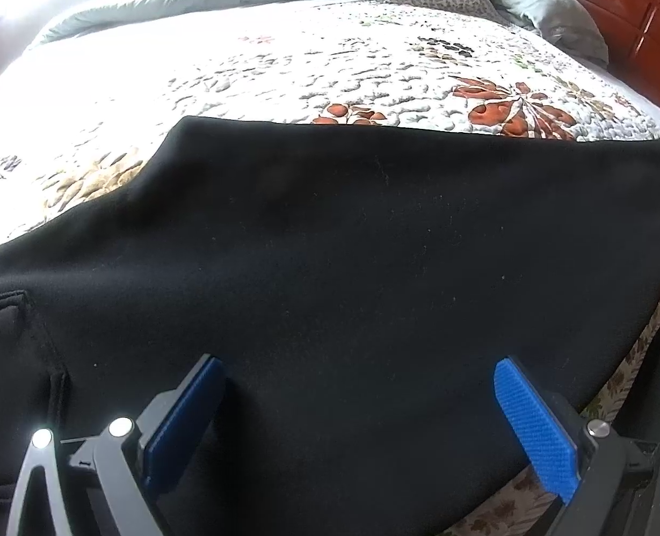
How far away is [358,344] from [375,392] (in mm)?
19

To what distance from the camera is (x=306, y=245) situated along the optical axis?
0.145m

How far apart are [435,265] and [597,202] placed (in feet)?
0.498

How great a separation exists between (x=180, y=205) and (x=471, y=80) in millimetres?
319

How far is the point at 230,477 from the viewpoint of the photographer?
90mm

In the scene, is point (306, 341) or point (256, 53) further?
point (256, 53)

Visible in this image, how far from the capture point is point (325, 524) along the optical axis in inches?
3.13

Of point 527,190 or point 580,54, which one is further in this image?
point 580,54

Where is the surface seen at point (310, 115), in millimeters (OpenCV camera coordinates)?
(-16, -113, 226)

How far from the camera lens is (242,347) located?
118 mm

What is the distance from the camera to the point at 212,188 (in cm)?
15.4

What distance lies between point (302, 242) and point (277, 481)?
0.320 feet

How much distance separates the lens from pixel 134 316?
0.388 ft

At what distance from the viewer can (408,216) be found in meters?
0.159

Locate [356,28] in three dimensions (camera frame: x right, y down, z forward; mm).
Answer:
(33, -381, 424)

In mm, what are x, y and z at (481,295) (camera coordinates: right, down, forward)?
(65, 12, 132)

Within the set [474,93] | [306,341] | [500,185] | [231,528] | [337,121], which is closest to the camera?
[231,528]

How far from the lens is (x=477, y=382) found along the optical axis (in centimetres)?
10.8

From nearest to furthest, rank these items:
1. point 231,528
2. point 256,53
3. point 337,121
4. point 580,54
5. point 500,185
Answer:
1. point 231,528
2. point 500,185
3. point 337,121
4. point 256,53
5. point 580,54

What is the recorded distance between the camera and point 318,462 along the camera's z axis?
0.307ft

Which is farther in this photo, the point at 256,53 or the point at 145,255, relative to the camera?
the point at 256,53

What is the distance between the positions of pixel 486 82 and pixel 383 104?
6.17 inches

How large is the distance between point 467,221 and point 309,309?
9.4cm
